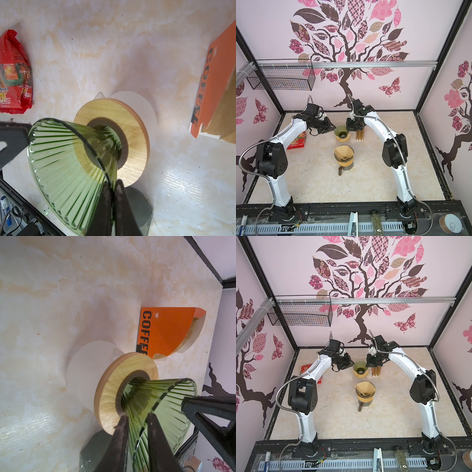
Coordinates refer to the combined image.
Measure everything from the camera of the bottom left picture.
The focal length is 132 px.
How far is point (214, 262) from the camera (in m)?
0.519
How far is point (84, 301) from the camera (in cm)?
20.1
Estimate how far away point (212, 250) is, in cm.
45.6
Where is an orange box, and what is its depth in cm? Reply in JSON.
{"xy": [166, 330], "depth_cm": 23.9}
